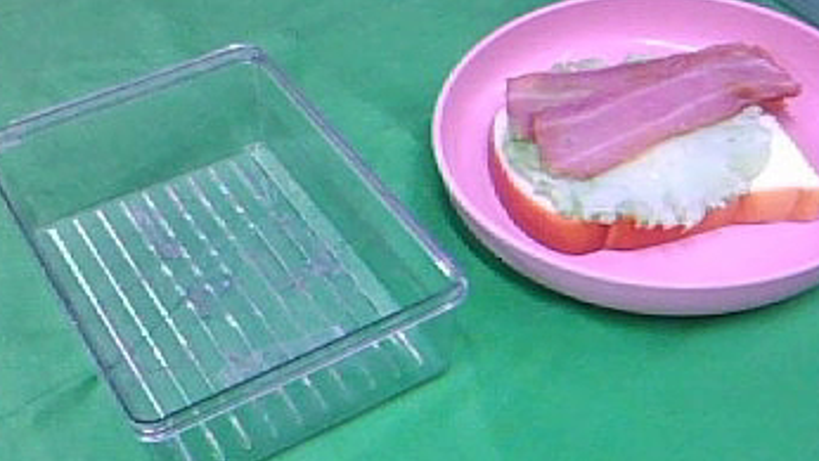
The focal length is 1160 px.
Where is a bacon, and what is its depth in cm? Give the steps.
Location: (590, 119)
Edges: (518, 132), (798, 87)
Span in pixels = sqrt((798 - 518)^2 + (132 - 87)^2) = 284 px
Physical span: about 13.2 cm
Depth = focal length * physical span / span in pixels = 1160 * 13.2 / 284 = 53.9 cm
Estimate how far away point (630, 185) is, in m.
0.51
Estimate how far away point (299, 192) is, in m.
0.54
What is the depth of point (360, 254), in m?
0.51
